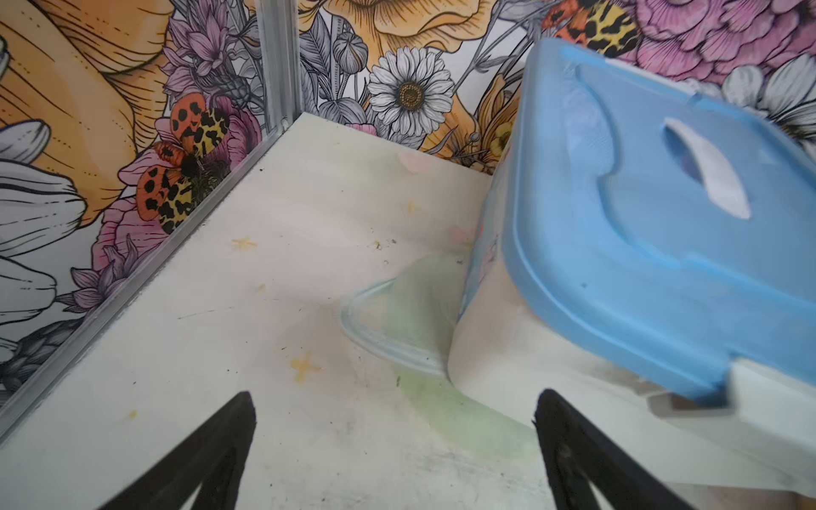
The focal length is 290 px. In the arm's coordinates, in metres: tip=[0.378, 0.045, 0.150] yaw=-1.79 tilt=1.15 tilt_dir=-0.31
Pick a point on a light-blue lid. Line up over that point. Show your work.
Light-blue lid: at (639, 221)
Where the gripper would land: (360, 451)
Offset right in the image ≈ 0.106 m
Offset up in the image ≈ 0.070 m
Image right, in the arm's axes = (cos(yaw), sin(yaw)) = (cos(-1.79), sin(-1.79)) = (-0.217, -0.976)
Image up, in the arm's axes = (-sin(yaw), cos(yaw)) = (0.976, -0.217)
Move = offset right × image right + offset up × image up = 0.106 × (-0.217, -0.976) + 0.070 × (0.976, -0.217) = (0.045, -0.119) m
New position = tip + move = (0.378, 0.045) + (0.045, -0.119) = (0.423, -0.074) m
Length of the move = √(0.045² + (-0.119)²) = 0.127 m
Already lined up (within 0.02 m)? 0.127 ≥ 0.02, so no
